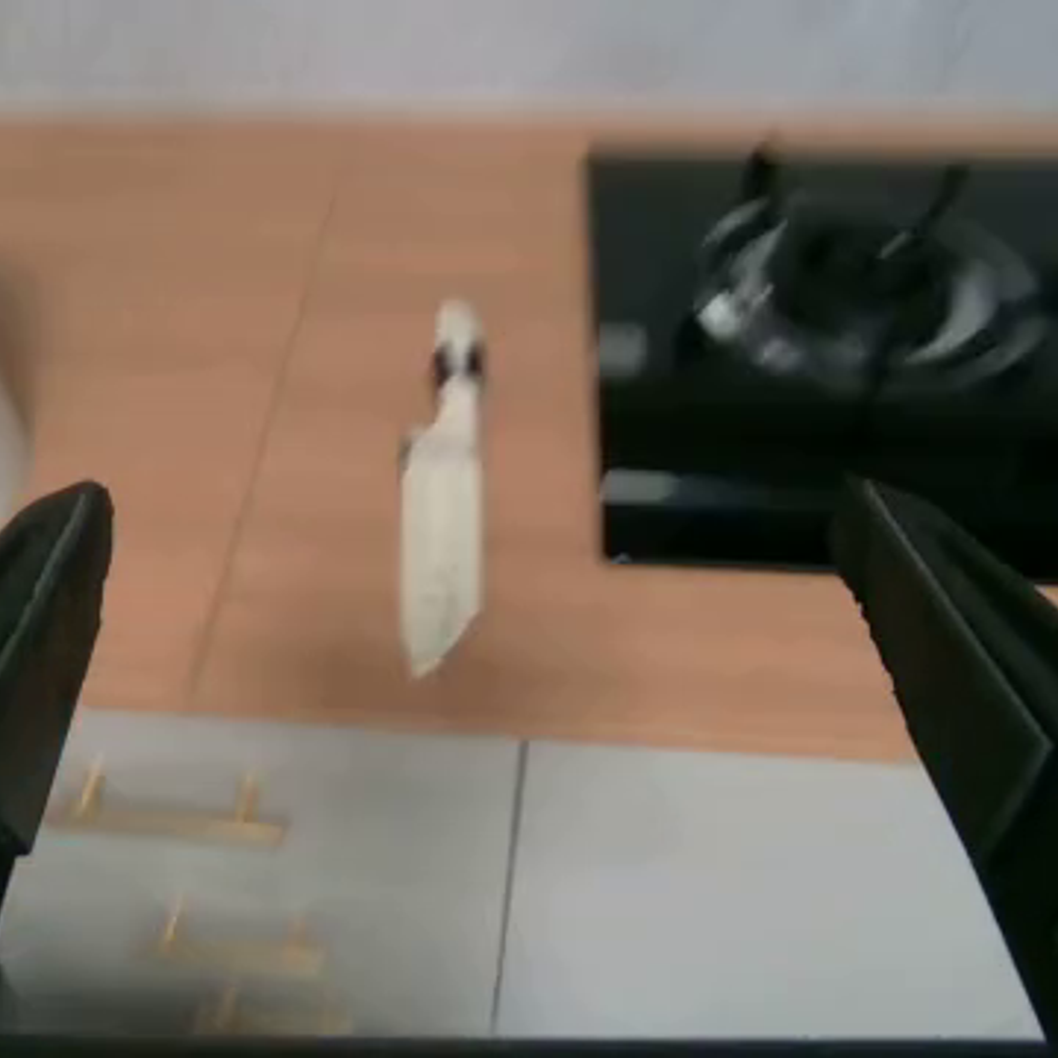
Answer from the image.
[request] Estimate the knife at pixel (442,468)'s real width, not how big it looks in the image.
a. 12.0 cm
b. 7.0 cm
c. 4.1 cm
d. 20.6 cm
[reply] c
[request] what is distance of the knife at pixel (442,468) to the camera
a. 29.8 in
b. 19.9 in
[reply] b
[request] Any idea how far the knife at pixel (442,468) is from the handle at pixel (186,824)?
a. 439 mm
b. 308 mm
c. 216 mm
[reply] c
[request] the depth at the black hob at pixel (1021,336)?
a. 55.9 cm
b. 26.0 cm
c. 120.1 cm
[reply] a
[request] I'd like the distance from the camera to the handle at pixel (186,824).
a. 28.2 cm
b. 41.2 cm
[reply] b
